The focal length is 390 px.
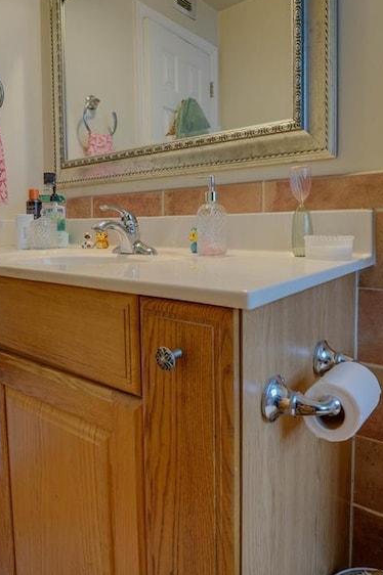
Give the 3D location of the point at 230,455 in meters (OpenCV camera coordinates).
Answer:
(0.04, 0.19, 0.48)

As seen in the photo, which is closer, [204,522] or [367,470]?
[204,522]

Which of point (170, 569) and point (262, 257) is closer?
point (170, 569)

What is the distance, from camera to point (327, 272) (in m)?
0.60

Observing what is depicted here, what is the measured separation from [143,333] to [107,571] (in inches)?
15.6

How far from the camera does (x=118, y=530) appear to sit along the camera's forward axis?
2.00 feet

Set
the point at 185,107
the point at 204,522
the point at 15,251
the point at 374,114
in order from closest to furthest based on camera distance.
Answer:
1. the point at 204,522
2. the point at 374,114
3. the point at 185,107
4. the point at 15,251

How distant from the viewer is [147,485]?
1.84 ft

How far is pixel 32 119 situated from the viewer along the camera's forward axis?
4.66 feet

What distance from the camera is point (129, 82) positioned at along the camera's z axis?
45.6 inches

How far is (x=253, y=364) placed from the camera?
0.47 meters

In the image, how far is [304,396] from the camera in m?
0.55

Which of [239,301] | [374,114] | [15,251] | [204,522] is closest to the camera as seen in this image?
[239,301]

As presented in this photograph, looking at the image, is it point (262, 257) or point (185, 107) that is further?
point (185, 107)

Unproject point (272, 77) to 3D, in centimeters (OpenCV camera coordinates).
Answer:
(19, -50, 88)

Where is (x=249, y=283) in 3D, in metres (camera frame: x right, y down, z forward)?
(0.07, -0.01, 0.47)

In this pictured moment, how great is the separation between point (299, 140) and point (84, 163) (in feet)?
2.53

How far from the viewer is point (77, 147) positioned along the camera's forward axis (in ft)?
4.43

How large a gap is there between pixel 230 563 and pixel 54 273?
0.44m

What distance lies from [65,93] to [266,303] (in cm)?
127

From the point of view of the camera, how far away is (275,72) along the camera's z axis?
2.87 ft

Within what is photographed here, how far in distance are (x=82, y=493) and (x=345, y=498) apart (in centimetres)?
56

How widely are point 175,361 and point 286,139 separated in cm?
62
